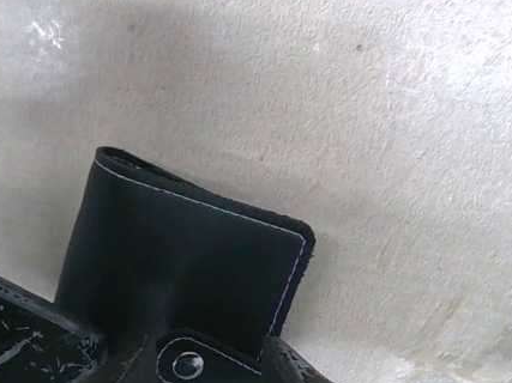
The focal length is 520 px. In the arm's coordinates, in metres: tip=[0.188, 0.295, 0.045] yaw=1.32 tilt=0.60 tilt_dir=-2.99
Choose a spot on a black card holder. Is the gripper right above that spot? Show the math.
Black card holder: pixel (184, 266)
Going straight down, the gripper lands at: (220, 333)
Offset right in the image ≈ -0.011 m
Offset up in the image ≈ 0.022 m
Image right, in the arm's axes = (cos(yaw), sin(yaw)) = (cos(1.32), sin(1.32)) = (0.248, 0.969)
Image up, in the arm's axes = (-sin(yaw), cos(yaw)) = (-0.969, 0.248)
Move = offset right × image right + offset up × image up = -0.011 × (0.248, 0.969) + 0.022 × (-0.969, 0.248) = (-0.024, -0.005) m
Goal = tip + move = (0.188, 0.295) + (-0.024, -0.005) = (0.164, 0.290) m
Distance to move = √((-0.024)² + (-0.005)²) = 0.025 m
Lined up (within 0.02 m)? 0.025 ≥ 0.02, so no
